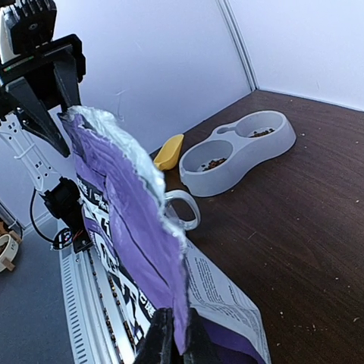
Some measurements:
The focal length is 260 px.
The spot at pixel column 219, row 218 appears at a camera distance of 48.1 cm.
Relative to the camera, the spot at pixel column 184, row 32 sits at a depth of 76.5 cm.
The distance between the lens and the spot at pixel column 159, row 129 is 85.2 cm.
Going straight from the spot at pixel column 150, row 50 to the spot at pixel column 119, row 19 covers 14.4 cm.
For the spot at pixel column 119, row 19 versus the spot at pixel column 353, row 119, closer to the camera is the spot at pixel column 353, row 119.
